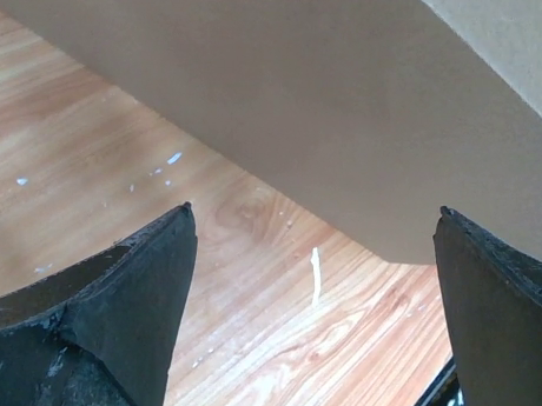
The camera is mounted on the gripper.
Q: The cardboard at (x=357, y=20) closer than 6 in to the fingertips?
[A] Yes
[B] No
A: [A] Yes
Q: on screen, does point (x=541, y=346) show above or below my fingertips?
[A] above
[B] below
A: [B] below
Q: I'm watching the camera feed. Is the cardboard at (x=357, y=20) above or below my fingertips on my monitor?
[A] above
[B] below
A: [A] above
